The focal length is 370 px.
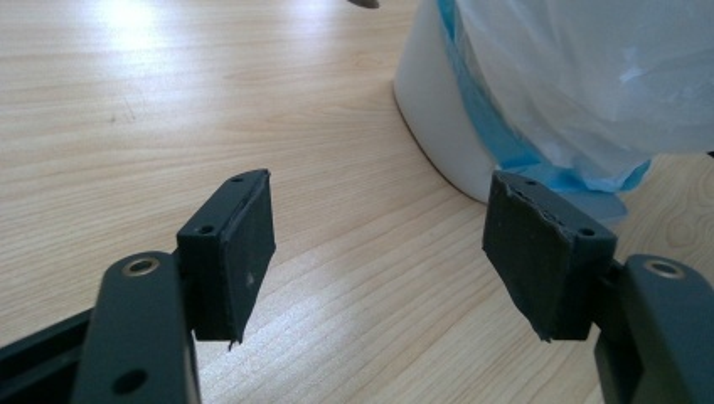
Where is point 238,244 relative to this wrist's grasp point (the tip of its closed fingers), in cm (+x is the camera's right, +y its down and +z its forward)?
(-3.6, 0.8, -3.0)

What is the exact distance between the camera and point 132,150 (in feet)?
0.688

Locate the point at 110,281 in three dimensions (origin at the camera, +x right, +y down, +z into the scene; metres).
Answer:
(-0.047, 0.015, 0.069)

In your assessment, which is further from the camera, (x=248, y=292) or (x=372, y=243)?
(x=372, y=243)

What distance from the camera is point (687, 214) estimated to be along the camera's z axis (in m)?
0.329

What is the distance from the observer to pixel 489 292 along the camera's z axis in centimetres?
21.5

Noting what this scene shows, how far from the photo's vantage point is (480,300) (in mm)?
210

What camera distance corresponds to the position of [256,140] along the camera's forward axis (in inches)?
9.56

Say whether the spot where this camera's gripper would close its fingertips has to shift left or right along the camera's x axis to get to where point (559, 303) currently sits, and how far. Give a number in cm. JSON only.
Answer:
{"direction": "right", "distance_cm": 3.4}

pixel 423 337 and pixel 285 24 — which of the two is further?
pixel 285 24

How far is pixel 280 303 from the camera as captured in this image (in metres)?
0.177

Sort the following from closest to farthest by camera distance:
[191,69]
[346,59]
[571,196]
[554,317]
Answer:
1. [554,317]
2. [571,196]
3. [191,69]
4. [346,59]

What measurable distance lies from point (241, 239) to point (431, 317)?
0.461 feet

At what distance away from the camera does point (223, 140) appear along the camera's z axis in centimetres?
23.4

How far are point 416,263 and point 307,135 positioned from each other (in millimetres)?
118

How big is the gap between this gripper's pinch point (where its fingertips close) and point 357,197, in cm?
12.4

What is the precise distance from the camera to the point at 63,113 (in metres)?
0.213

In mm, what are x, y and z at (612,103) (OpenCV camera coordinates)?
(109, -42, 154)

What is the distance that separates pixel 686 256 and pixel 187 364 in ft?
1.219

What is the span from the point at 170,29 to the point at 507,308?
0.327 meters

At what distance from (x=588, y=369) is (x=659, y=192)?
9.27 inches

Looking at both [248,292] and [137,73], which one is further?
[137,73]

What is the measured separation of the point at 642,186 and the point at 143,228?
40.8 cm

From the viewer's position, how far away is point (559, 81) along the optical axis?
0.165 m

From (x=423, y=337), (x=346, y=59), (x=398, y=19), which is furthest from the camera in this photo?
(x=398, y=19)

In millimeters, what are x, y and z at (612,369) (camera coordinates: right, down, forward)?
(48, 32, 68)

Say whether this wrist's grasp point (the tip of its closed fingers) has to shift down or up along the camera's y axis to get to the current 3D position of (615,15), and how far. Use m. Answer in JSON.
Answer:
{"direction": "up", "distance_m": 0.071}
